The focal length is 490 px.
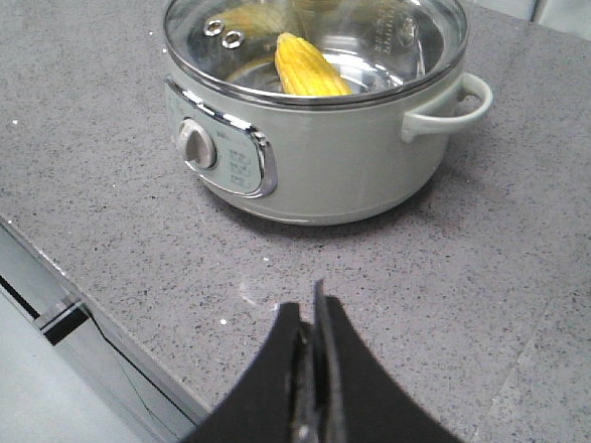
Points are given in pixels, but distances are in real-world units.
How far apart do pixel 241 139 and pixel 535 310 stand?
0.25 m

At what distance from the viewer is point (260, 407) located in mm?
74

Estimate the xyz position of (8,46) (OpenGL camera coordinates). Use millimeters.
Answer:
(-364, 222, -631)

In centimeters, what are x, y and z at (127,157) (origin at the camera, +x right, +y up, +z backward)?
(-16.5, 6.3, -49.0)

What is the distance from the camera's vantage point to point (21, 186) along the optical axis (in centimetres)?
46.4

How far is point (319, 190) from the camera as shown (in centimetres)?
36.5

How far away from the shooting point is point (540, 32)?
64.1 centimetres

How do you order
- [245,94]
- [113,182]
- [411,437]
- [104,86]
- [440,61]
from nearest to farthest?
[411,437] < [245,94] < [440,61] < [113,182] < [104,86]

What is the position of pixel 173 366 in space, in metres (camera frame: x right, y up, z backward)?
(-0.083, -0.099, -0.346)

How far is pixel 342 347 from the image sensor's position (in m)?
0.09

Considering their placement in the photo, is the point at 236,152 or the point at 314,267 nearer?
the point at 236,152

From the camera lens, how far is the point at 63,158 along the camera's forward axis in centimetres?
49.0

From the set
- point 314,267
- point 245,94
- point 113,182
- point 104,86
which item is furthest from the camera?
point 104,86

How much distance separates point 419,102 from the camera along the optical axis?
1.092 feet

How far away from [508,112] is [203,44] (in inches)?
13.03

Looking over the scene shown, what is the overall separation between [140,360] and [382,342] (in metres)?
0.18

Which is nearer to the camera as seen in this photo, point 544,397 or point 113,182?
point 544,397

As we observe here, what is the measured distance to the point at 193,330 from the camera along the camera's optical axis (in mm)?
364

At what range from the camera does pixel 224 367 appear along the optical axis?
0.34 m

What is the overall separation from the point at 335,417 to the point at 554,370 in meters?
0.33

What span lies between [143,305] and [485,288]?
0.26m

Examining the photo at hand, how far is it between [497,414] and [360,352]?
28.0 centimetres

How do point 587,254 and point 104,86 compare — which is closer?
point 587,254
